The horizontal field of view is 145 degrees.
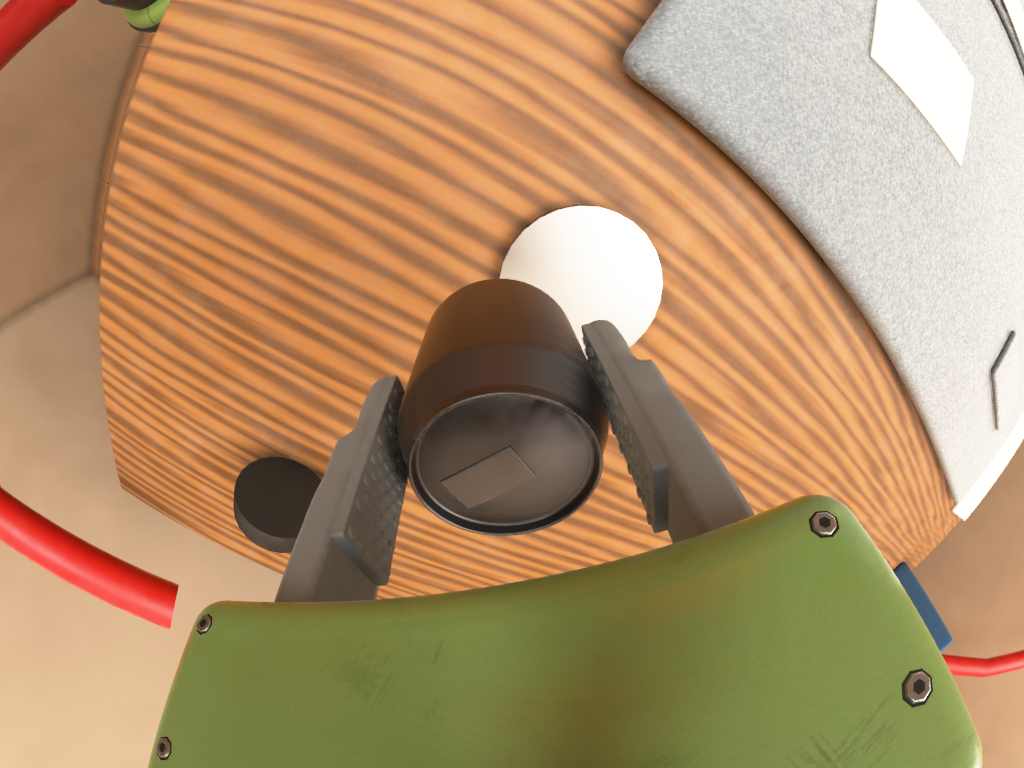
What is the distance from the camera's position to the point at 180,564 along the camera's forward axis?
534mm

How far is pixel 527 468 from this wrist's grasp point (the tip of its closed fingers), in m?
0.047

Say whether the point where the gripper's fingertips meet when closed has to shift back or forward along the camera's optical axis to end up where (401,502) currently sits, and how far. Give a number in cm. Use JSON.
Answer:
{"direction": "back", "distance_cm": 3.5}

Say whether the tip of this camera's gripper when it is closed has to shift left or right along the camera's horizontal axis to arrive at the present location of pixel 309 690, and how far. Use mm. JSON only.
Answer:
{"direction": "left", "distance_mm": 19}

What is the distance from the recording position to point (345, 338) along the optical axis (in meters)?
0.287

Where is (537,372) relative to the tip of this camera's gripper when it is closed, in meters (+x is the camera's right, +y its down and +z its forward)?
(0.013, 0.003, -0.044)

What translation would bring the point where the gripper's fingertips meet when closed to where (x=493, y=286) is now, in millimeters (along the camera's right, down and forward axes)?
(-1, -31, 3)

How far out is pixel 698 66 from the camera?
17.4cm

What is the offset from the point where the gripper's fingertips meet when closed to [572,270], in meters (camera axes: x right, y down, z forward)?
(0.046, -0.069, 0.114)

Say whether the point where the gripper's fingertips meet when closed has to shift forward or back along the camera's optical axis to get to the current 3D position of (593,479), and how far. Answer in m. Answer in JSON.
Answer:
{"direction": "back", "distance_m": 0.032}

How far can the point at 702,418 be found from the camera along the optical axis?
1.121ft

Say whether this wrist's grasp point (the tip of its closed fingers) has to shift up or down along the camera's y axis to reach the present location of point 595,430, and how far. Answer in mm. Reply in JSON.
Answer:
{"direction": "down", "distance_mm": 19}

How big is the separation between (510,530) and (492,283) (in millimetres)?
91

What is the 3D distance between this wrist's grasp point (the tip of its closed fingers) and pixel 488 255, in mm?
141

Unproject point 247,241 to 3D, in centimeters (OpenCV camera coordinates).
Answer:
(-19.5, -10.5, 24.1)

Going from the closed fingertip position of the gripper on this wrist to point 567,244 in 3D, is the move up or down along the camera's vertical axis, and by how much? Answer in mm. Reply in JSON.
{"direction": "up", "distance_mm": 85}

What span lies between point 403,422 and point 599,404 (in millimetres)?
56

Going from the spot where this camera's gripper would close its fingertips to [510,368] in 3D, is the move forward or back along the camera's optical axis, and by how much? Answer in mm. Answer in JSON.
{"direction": "back", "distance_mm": 44}

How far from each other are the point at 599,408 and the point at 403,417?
0.183ft

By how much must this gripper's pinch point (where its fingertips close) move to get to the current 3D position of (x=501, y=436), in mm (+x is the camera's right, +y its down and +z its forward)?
(3, 20, -40)
